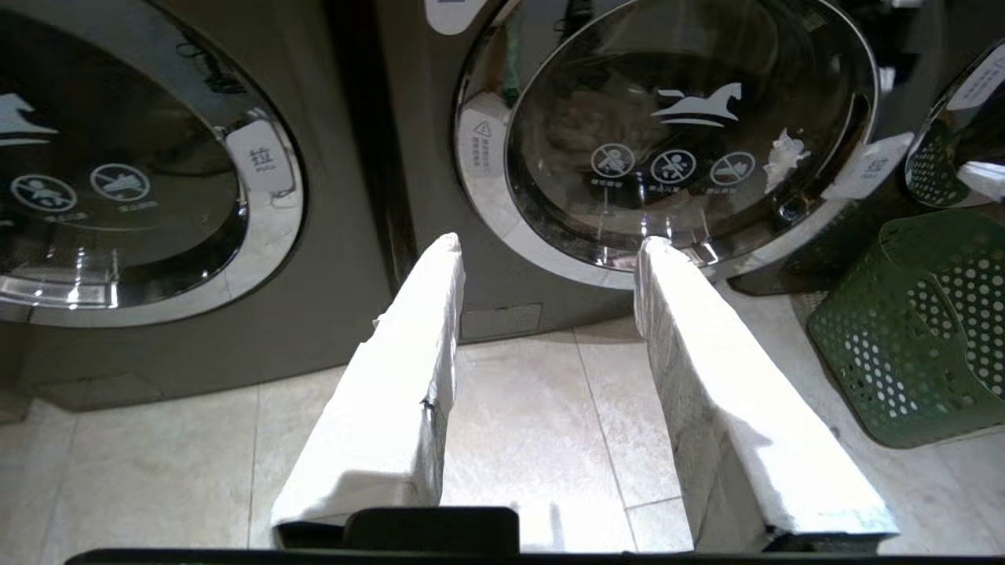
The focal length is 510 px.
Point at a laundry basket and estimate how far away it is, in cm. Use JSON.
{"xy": [905, 326], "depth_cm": 87.8}
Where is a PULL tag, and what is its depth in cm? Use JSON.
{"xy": [877, 158], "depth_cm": 83.0}
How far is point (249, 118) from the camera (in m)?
0.53
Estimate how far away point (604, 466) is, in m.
0.99
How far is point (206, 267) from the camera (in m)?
0.69
